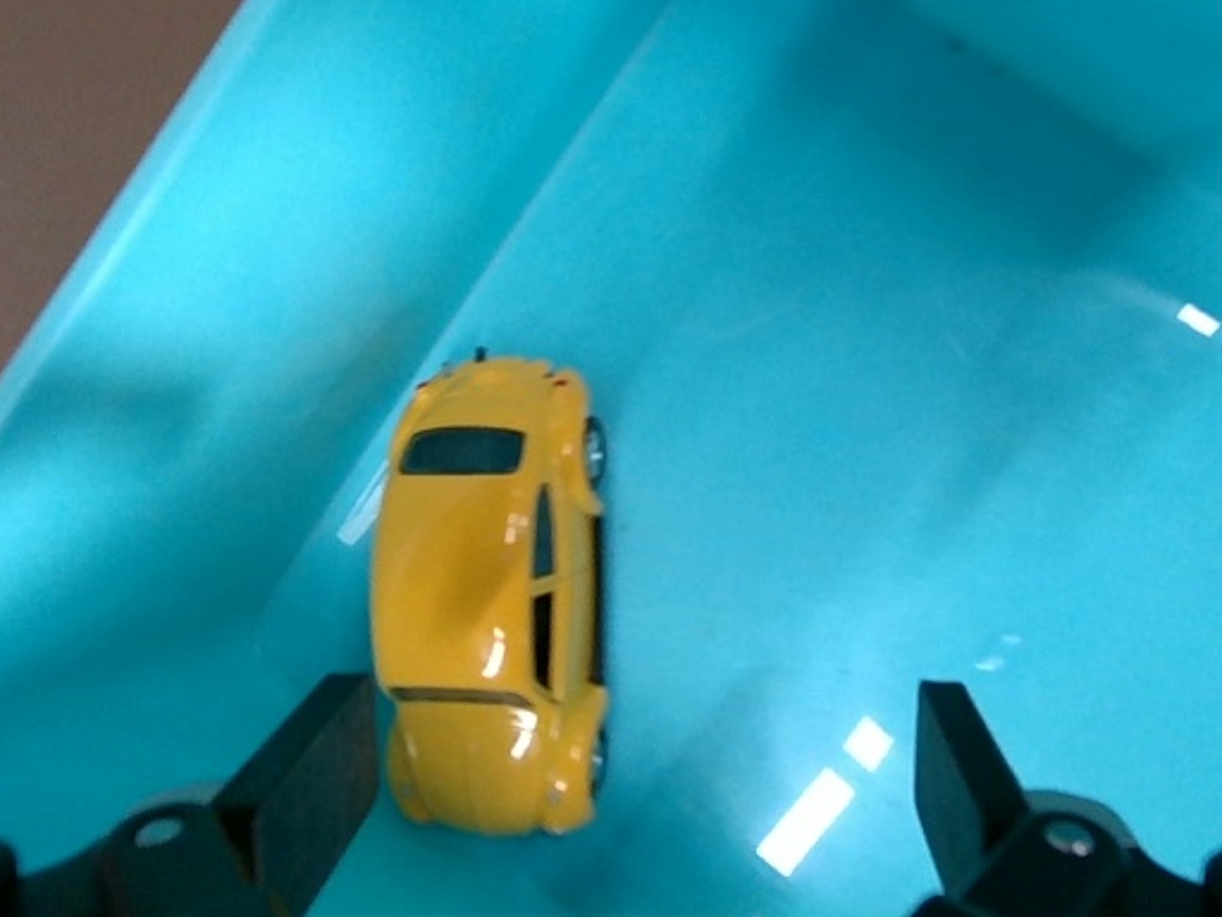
**Is the 1 inch opening of the gripper wide enough for the yellow beetle car? (Y/N)**
N

**To place the turquoise bin at pixel (972,168) at the yellow beetle car, would a person move it down or up in the picture?**
down

**Given that the turquoise bin at pixel (972,168) won't move, must the yellow beetle car go left or right to reach it?**
right

